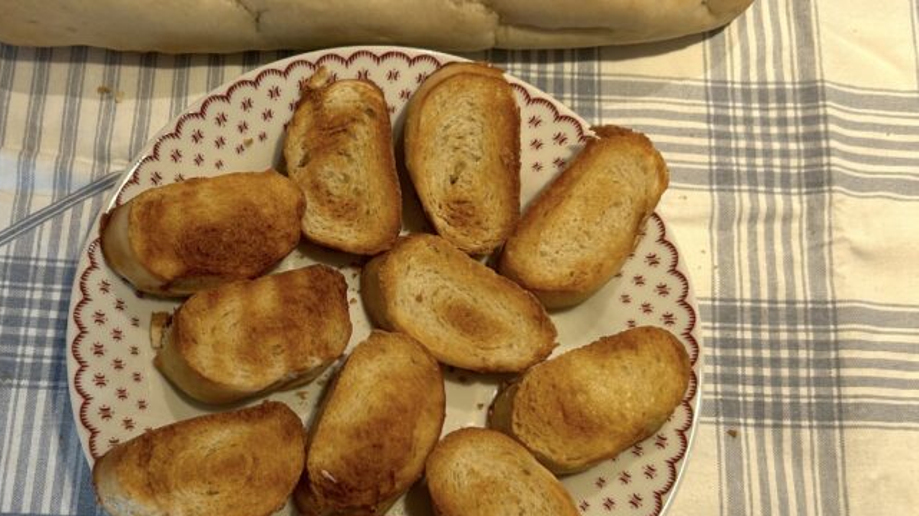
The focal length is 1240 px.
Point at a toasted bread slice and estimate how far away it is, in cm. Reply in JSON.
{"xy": [204, 473], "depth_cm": 50.6}
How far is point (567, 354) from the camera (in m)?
0.540
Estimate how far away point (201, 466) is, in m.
0.507
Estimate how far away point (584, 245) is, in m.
0.553
